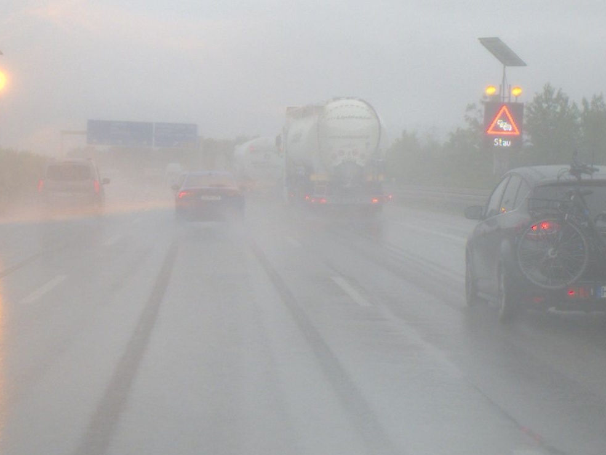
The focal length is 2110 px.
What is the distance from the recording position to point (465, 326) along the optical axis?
19.0 m

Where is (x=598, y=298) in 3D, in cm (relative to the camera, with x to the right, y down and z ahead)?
(262, 62, 1883)

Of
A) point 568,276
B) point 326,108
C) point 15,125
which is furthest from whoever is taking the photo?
point 15,125

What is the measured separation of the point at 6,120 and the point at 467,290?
194 feet

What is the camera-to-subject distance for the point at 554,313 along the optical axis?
1908 centimetres

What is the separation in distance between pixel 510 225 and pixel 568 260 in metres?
0.61

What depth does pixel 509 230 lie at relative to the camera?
19.1 m

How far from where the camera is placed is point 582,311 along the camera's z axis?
1928 centimetres

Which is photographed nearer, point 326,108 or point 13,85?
point 326,108

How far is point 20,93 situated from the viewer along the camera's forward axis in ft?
251

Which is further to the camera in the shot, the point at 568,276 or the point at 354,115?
the point at 354,115

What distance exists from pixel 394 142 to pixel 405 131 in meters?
0.48

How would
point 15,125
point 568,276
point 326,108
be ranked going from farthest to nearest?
1. point 15,125
2. point 326,108
3. point 568,276

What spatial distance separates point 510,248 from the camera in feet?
62.3

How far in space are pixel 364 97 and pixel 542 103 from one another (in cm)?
1372

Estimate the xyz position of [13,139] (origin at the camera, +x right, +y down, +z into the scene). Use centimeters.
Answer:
(-1054, -319, 7660)

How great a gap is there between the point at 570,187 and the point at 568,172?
283mm

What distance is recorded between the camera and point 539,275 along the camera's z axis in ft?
63.0

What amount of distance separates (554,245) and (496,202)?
648 mm

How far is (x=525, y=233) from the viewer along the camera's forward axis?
749 inches

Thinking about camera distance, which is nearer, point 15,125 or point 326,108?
point 326,108

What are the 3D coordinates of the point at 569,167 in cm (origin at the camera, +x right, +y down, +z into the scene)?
(237, -53, 1883)

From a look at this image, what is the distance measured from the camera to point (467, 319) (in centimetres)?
1909
